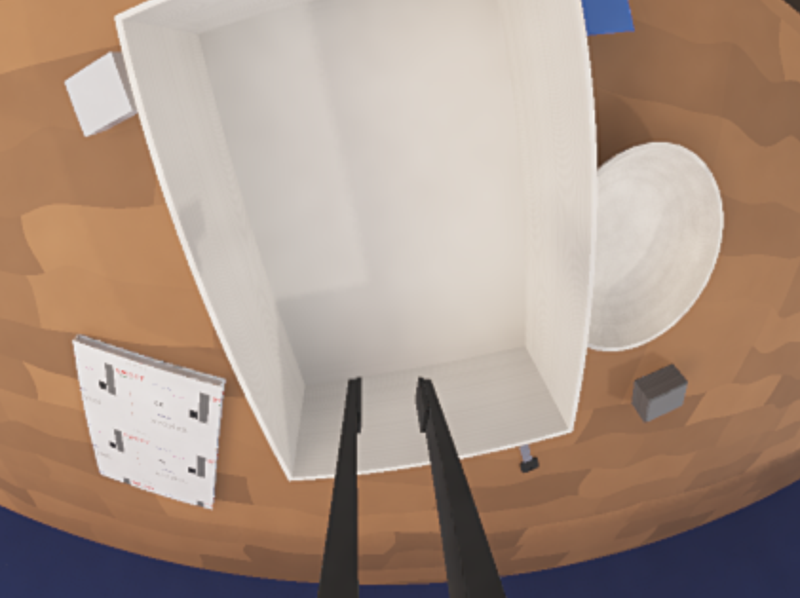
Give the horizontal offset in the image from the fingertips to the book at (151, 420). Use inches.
left: 7.0 inches
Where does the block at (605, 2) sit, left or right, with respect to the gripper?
right
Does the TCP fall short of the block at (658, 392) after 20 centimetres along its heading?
no
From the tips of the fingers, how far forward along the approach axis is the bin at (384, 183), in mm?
120 millimetres
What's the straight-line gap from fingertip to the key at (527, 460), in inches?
11.1 inches
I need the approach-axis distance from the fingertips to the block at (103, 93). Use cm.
10.2 centimetres
